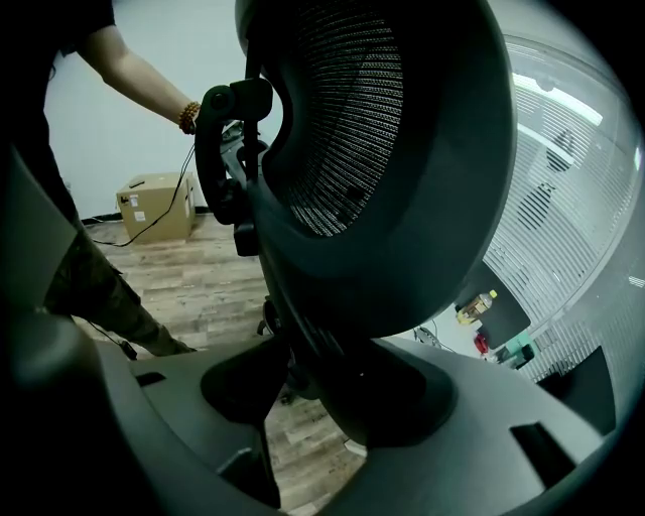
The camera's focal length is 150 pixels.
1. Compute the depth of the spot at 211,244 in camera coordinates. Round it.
approx. 133 centimetres
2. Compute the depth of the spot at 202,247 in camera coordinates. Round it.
approx. 126 centimetres
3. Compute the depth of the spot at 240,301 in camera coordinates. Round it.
approx. 105 centimetres
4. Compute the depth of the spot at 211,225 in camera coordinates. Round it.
approx. 152 centimetres
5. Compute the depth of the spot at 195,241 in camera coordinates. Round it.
approx. 128 centimetres
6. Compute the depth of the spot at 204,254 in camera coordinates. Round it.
approx. 122 centimetres
